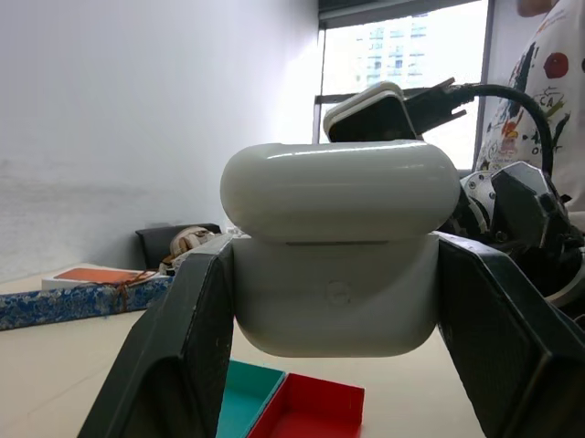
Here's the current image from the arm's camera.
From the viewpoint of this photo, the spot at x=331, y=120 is 0.194 m away.
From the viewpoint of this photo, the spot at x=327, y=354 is 0.090 m away.
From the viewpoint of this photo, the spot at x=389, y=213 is 0.076 m away.
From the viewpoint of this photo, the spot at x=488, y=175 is 0.263 m away.
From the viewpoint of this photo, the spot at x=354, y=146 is 0.079 m away.
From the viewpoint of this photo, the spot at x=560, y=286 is 0.226 m away.
